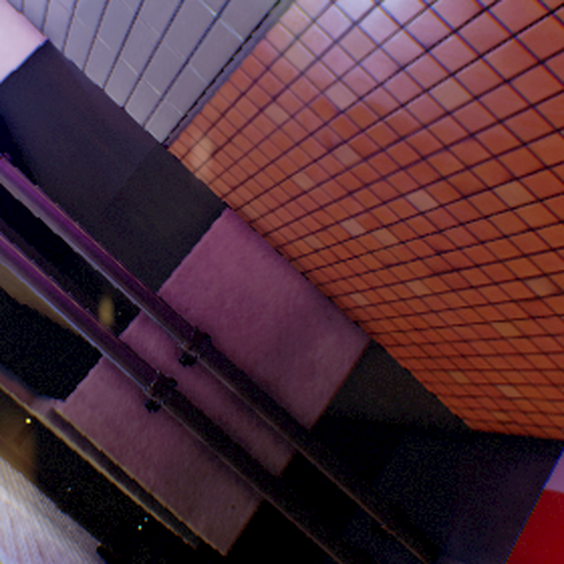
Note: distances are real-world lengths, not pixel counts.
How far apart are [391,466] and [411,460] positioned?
0.98 ft

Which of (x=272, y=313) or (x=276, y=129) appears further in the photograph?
(x=272, y=313)

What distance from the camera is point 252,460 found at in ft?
19.7

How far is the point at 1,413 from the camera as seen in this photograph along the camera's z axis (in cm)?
1161

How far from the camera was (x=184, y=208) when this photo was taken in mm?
7390

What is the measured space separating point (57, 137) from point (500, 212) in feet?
18.5

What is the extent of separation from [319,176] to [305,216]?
2.27ft

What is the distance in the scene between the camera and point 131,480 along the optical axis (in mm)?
6506

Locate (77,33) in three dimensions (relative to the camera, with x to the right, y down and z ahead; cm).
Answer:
(-192, -234, 567)

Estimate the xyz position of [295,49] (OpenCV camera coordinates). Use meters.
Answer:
(0.06, -1.57, 4.36)

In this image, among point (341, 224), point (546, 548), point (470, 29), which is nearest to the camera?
point (546, 548)

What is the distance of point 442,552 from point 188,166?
4437 mm

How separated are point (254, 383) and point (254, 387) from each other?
5 centimetres

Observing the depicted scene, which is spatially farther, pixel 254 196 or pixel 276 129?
pixel 254 196

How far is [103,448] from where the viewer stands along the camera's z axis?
229 inches

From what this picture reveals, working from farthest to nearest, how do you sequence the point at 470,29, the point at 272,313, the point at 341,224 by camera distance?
the point at 272,313, the point at 341,224, the point at 470,29

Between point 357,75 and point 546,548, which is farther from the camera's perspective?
point 357,75

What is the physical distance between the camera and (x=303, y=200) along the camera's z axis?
582 cm

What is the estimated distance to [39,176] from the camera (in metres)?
9.61

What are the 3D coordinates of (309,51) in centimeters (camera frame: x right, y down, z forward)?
(15, -153, 430)

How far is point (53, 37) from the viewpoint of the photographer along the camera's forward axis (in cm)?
597

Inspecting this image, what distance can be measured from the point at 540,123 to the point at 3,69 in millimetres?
4708

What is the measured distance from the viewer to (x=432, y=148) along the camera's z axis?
14.6ft
